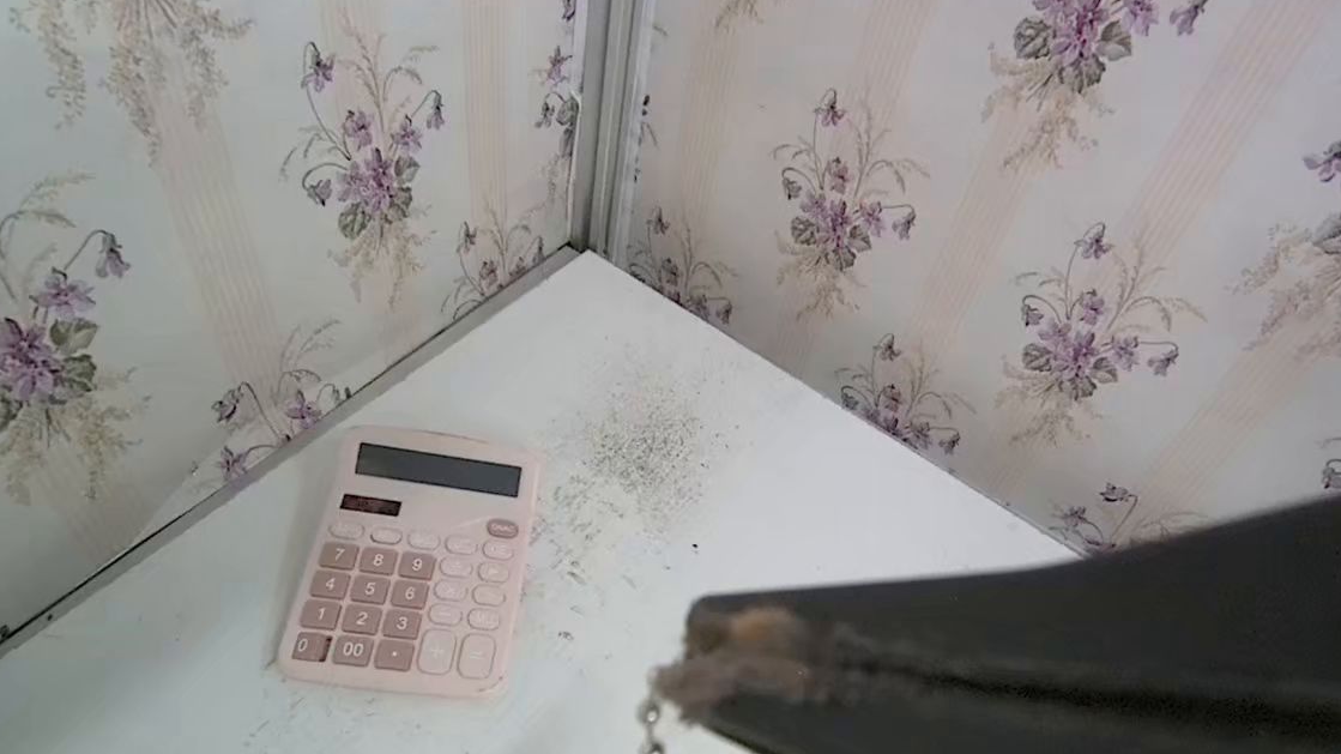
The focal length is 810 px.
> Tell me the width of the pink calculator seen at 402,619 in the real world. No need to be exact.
Approximately 12 centimeters.
